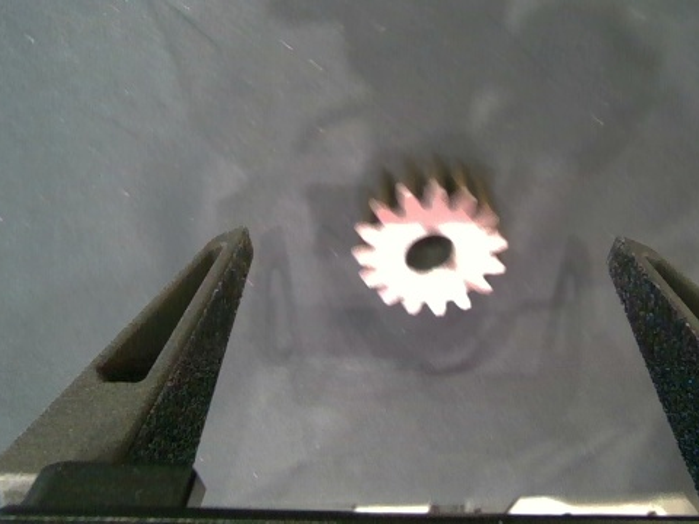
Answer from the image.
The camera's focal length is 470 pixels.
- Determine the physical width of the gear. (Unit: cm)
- Something like 4.1 centimeters.
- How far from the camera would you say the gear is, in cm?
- Roughly 13.3 centimeters.
